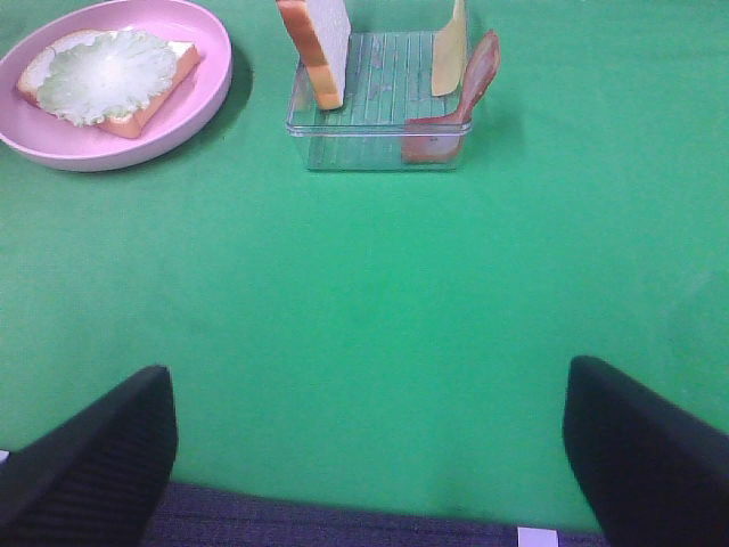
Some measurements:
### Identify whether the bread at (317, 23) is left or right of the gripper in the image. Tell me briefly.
Relative to my fingers, the bread at (317, 23) is on my left.

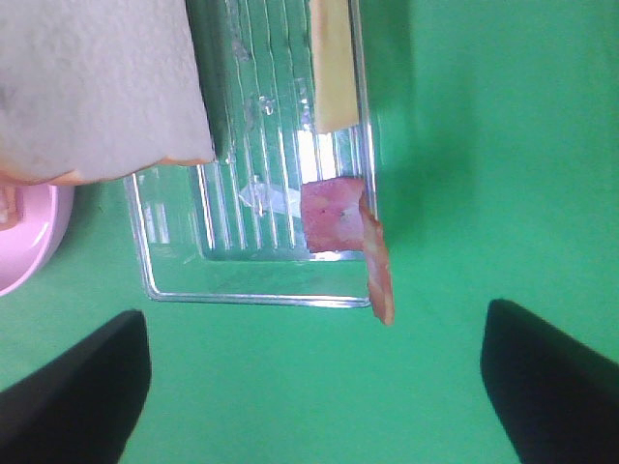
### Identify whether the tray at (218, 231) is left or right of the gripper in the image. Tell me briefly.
Relative to my fingers, the tray at (218, 231) is on my left.

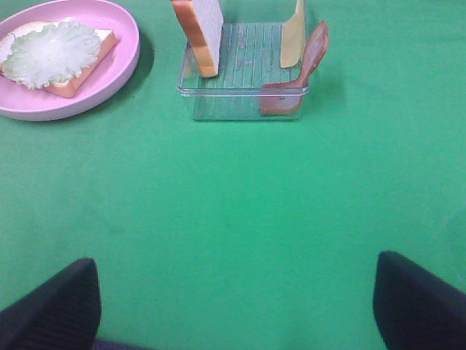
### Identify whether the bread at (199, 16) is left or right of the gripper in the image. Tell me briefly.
Relative to my fingers, the bread at (199, 16) is on my left.

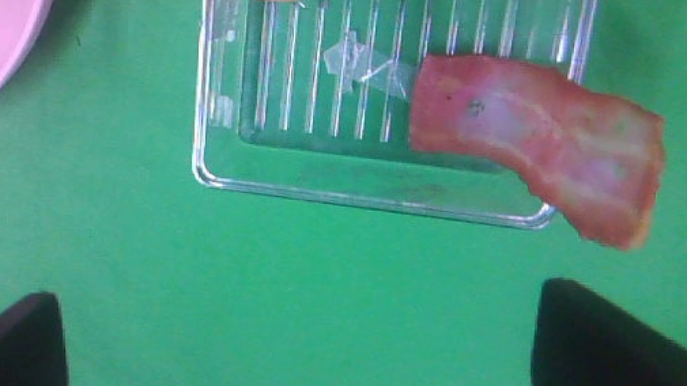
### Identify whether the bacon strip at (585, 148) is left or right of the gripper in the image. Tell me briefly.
Relative to my fingers, the bacon strip at (585, 148) is on my right.

